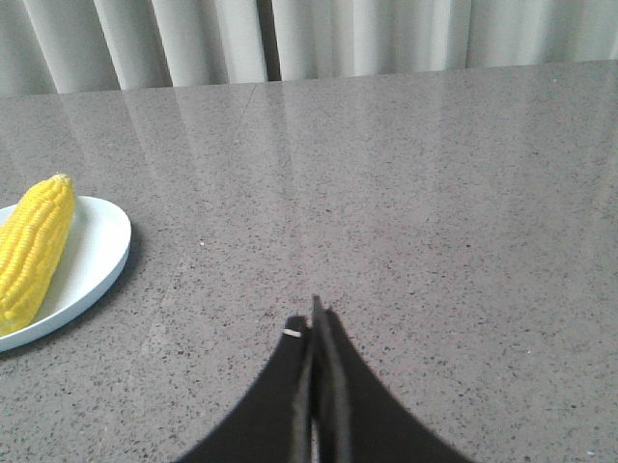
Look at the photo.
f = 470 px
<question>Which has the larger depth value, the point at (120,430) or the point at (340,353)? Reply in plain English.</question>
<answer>The farther one is the point at (120,430).</answer>
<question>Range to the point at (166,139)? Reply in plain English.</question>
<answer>About 23.6 in from the camera.</answer>
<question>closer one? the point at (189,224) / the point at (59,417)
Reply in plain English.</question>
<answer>It's the point at (59,417).</answer>
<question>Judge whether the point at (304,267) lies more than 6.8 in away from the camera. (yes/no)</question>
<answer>yes</answer>
